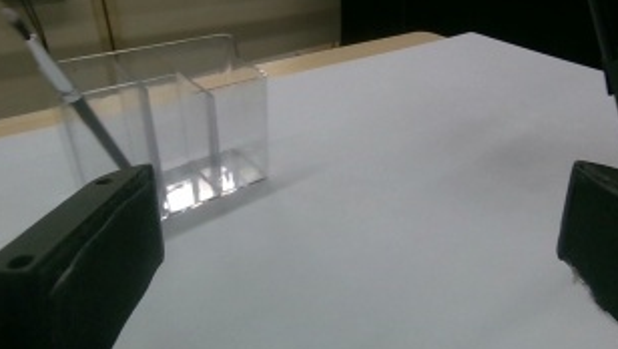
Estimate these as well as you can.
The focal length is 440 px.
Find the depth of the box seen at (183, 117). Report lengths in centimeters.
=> 27.0 centimeters
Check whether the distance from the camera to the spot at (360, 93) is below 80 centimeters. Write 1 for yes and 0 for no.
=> 1
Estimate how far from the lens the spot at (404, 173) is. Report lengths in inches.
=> 14.0 inches
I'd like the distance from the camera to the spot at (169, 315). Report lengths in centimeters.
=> 23.7 centimeters
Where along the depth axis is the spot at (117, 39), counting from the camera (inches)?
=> 56.3 inches
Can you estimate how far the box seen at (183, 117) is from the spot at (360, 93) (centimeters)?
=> 26.2 centimeters
